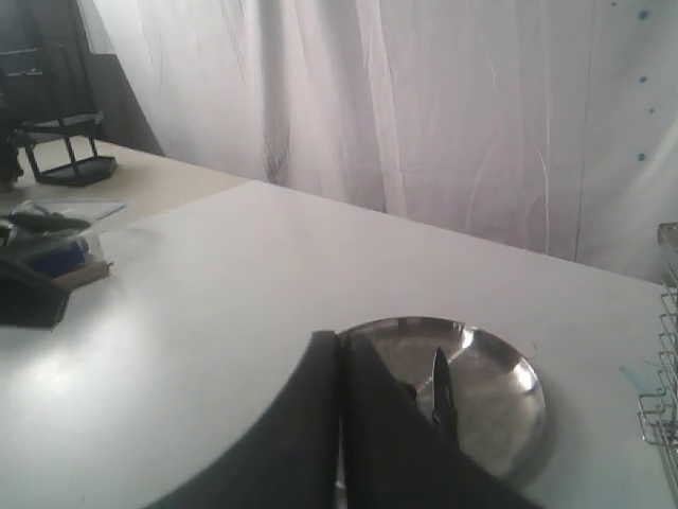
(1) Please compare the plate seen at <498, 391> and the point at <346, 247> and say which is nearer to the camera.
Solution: The plate seen at <498, 391> is in front.
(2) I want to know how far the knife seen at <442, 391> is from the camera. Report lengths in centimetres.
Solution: The camera is 52.8 centimetres from the knife seen at <442, 391>.
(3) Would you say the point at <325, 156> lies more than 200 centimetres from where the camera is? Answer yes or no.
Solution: no
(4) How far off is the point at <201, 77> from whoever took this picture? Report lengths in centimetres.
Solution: Approximately 136.8 centimetres.
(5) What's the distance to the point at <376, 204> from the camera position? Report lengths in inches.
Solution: I'd estimate 44.2 inches.
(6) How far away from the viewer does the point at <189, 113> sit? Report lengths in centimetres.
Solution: The camera is 148.2 centimetres from the point at <189, 113>.
